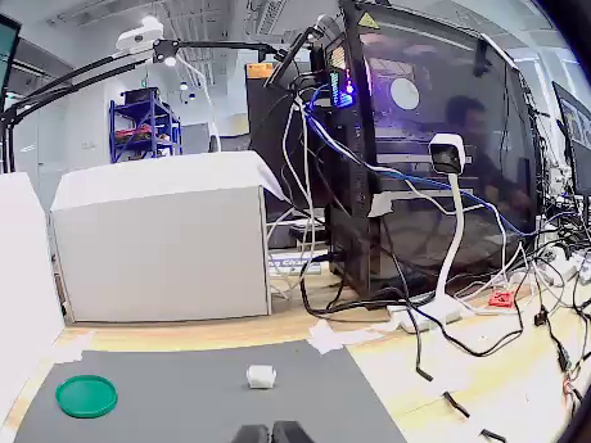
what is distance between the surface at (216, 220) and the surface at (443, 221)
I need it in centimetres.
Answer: 34.7
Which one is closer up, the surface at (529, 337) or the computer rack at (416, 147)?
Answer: surface at (529, 337)
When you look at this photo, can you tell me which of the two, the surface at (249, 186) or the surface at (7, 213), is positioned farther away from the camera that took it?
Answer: surface at (249, 186)
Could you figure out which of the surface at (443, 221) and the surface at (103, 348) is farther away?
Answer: surface at (443, 221)
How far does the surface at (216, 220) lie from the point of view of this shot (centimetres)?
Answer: 49.3
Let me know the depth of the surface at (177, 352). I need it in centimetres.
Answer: 42.3
